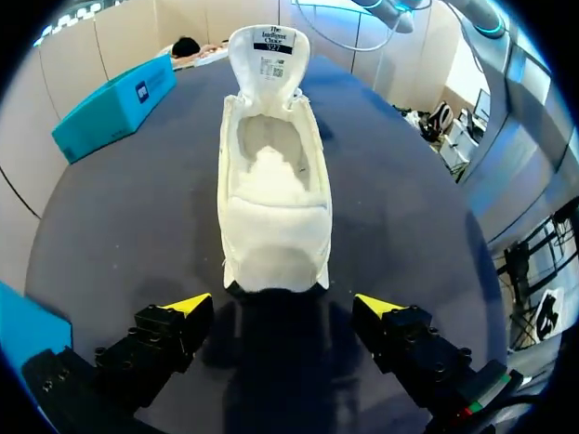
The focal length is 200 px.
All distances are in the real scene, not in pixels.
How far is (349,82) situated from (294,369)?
68.1 centimetres

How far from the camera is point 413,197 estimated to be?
234 mm

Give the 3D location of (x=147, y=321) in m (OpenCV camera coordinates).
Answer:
(-0.057, 0.041, 0.055)

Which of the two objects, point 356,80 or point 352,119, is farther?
point 356,80

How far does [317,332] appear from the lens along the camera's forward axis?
0.15m

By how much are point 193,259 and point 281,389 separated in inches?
5.82

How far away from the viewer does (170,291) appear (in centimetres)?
15.6

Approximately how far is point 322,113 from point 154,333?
394 mm

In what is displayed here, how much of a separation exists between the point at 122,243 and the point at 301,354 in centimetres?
23.9

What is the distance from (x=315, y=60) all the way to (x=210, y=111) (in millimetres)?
614

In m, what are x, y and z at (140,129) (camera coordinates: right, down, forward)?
(-0.341, -0.207, 0.325)

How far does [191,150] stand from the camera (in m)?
0.27

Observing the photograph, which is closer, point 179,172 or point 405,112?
point 179,172

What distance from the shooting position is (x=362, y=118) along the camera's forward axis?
0.34m

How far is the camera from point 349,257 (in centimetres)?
18.5

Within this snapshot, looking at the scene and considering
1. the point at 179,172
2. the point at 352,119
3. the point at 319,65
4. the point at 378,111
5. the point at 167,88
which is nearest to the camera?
the point at 179,172

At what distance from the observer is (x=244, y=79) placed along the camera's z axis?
0.463 feet

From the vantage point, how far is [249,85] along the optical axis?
0.15 meters

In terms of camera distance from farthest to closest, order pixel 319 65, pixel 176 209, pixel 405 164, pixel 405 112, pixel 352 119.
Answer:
pixel 405 112, pixel 319 65, pixel 352 119, pixel 405 164, pixel 176 209

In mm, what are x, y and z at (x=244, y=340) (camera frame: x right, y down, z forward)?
(-37, 104, 139)

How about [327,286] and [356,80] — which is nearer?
[327,286]

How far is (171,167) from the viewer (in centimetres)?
24.8

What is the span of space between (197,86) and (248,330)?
632mm
